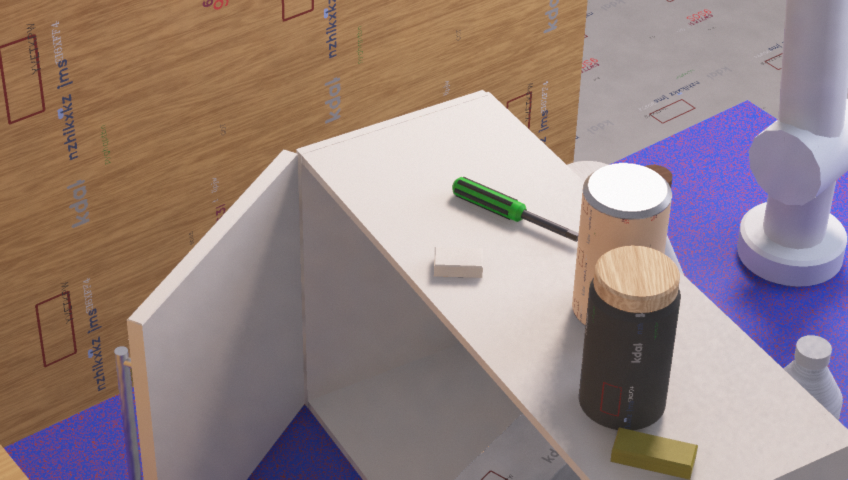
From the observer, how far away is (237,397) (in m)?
1.644

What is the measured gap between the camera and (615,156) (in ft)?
11.294

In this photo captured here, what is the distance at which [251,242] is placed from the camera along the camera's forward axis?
1.576 m

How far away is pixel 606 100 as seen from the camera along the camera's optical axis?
11.759ft

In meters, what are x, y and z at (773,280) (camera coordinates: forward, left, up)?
(1.952, -0.366, -0.042)

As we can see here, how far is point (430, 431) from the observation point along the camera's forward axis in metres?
1.764

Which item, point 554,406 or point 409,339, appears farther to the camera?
point 409,339

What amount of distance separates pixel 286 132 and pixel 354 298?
19.71 inches

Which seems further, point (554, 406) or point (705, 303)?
point (705, 303)

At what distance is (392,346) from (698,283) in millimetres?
354

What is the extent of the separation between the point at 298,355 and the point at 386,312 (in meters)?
0.096

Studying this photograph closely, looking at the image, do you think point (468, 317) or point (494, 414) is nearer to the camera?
point (468, 317)

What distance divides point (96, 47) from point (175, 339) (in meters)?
0.562

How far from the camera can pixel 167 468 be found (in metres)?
1.551

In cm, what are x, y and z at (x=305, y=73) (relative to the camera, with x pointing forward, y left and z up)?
(217.1, 13.8, 19.4)

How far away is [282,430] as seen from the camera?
176.5cm

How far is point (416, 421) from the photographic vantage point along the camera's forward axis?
177.4 centimetres
